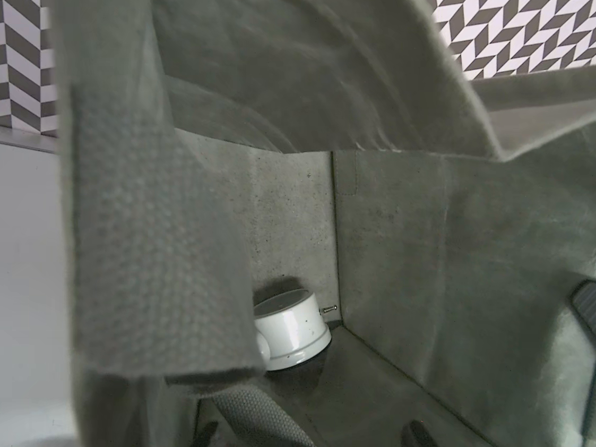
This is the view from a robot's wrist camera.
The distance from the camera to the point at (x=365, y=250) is 31 centimeters.
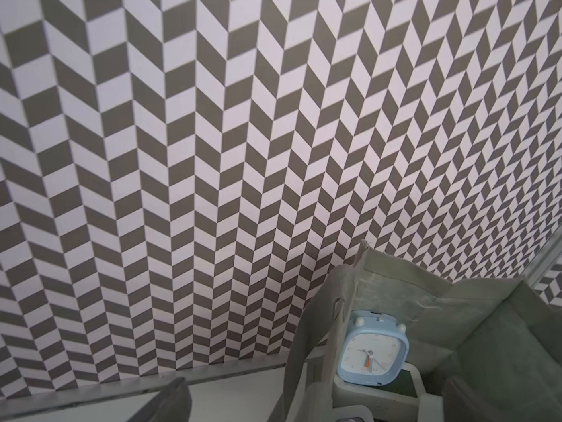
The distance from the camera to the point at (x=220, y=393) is 41 centimeters.
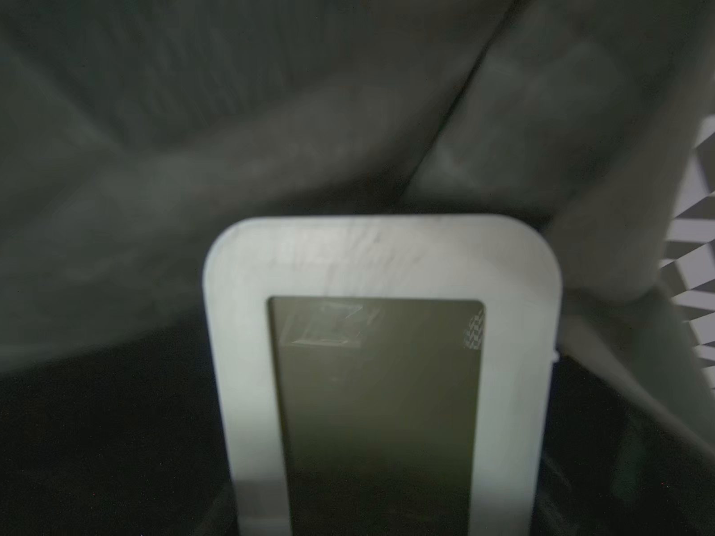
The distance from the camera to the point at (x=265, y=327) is 6 centimeters.
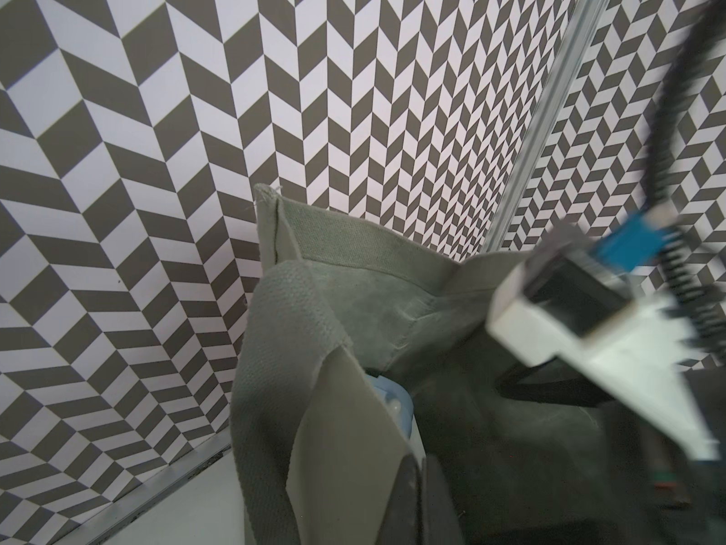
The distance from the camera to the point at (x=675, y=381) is 11 centimeters.
